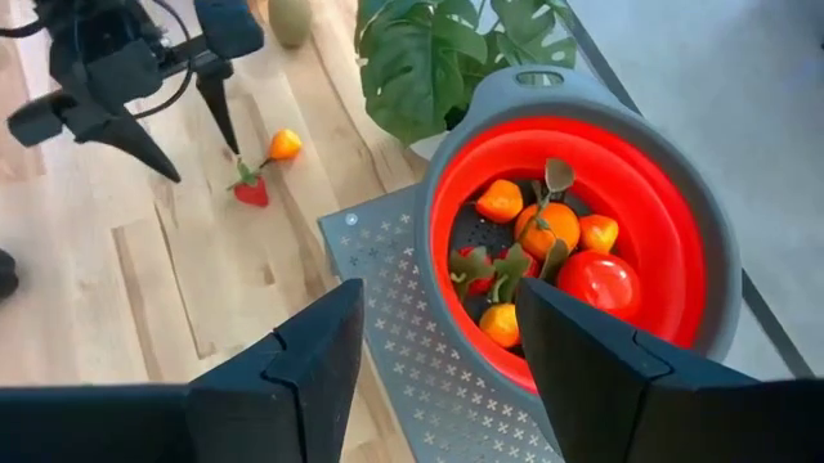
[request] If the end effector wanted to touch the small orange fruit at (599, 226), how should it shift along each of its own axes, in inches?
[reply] right 5.0 in, down 1.9 in, forward 7.4 in
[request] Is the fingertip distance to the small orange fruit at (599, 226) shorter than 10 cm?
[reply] no
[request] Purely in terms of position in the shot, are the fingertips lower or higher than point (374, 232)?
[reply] lower
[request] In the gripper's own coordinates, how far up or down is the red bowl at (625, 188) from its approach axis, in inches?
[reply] down 0.9 in
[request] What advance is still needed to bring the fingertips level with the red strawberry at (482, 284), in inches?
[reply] roughly 5.9 in
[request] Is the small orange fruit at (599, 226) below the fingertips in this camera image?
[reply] no
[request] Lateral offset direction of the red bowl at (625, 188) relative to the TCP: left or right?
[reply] right
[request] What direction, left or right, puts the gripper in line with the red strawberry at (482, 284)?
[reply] right
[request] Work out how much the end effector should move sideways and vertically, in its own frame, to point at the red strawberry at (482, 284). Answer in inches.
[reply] right 1.4 in, down 3.0 in
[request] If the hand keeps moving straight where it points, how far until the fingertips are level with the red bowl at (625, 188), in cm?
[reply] roughly 19.6 cm
